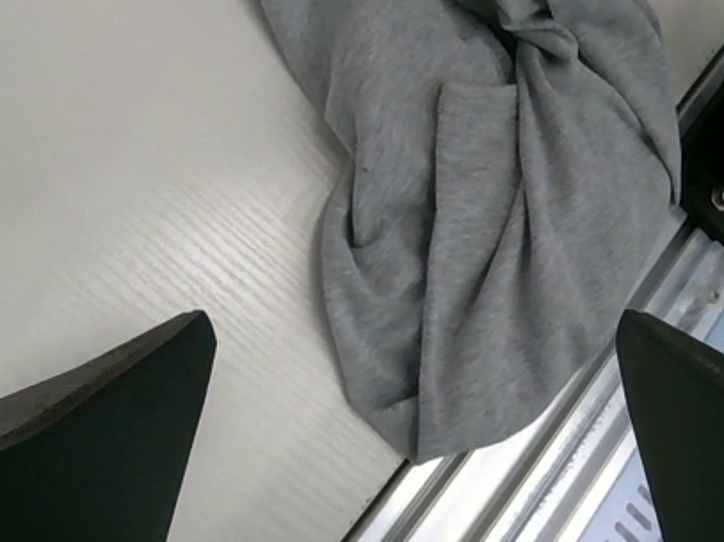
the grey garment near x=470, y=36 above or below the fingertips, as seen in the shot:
Above
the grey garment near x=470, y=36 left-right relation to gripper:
Right
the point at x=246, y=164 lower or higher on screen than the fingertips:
Higher
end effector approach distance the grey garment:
19.9 cm
